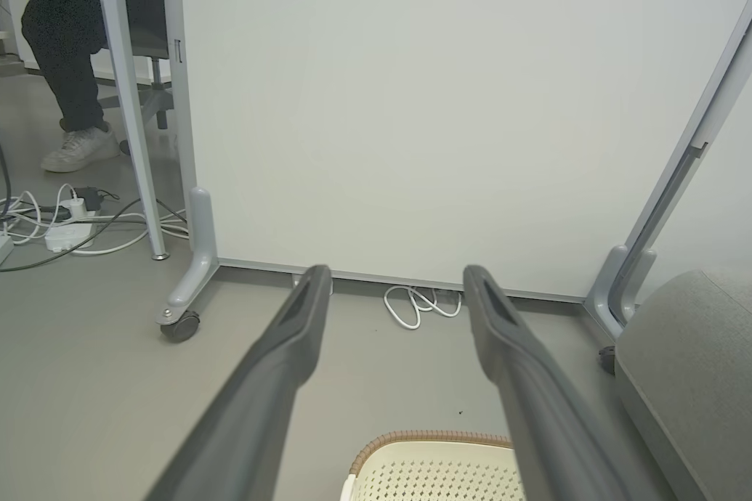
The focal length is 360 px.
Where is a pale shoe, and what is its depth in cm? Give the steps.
Pixel: (78, 149)
Edge pixels: (71, 132), (84, 167)
Apparent span = √((84 - 71)² + (167 - 132)²) = 37 px
Physical span ≈ 13.8 cm
Depth = focal length × physical span / apparent span = 360 × 13.8 / 37 = 134.3 cm
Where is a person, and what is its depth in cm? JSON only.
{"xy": [61, 72], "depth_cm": 113.0}
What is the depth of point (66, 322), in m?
0.67
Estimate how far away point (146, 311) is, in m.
0.74
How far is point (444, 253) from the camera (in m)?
0.83
